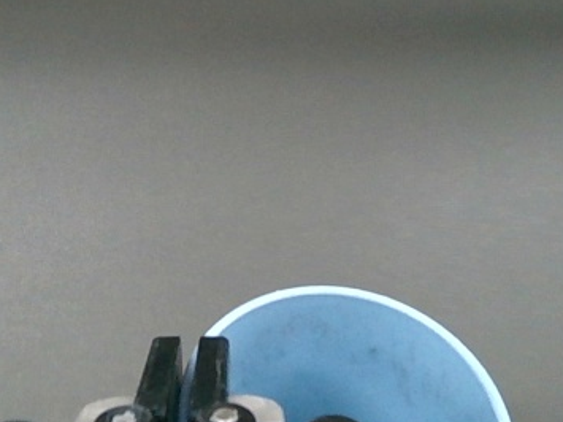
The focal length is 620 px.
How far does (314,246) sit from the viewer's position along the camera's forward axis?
380mm

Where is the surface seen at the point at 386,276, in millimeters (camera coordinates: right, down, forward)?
(62, 39, 379)

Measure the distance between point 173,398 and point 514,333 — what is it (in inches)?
11.21

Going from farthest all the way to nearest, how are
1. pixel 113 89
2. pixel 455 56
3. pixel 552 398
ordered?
pixel 455 56, pixel 113 89, pixel 552 398

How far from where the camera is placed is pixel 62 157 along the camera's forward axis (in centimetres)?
37.9

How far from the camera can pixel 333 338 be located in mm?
183

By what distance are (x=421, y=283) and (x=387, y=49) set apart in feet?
0.525

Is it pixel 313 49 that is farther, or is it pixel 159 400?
pixel 313 49

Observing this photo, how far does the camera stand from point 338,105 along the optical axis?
408 millimetres

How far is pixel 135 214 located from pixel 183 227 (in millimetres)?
30

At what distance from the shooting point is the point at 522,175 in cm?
40.7

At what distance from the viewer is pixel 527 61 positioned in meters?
0.432

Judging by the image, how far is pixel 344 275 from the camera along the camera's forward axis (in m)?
0.377

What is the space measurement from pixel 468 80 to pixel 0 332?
0.338 metres

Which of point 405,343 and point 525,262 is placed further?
point 525,262

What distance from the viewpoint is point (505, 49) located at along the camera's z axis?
432 mm

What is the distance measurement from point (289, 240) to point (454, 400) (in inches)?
8.65

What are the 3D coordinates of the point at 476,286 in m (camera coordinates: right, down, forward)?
(0.116, 0.045, 0.383)

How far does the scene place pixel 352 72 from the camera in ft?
1.366

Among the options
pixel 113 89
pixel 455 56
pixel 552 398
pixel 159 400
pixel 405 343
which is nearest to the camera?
pixel 159 400

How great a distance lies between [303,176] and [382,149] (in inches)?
2.19

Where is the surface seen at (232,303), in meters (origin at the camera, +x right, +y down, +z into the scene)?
(-0.030, 0.054, 0.366)
